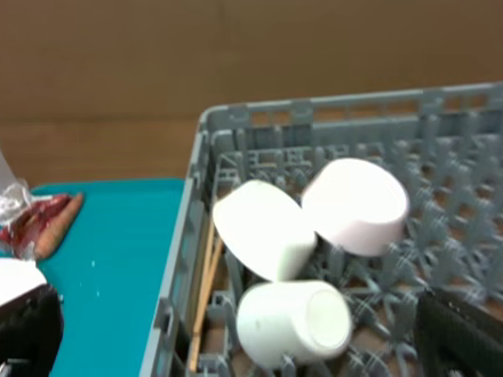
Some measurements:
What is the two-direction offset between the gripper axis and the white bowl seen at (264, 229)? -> right: 1.0 inches, down: 5.1 inches
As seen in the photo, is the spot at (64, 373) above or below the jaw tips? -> below
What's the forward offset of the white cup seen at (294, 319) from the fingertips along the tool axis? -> 5.4 inches
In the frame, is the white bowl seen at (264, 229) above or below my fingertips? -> above
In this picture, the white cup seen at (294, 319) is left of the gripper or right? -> right
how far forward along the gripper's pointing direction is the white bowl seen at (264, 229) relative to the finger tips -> 9.0 inches
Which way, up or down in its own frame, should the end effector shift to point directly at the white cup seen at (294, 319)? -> down
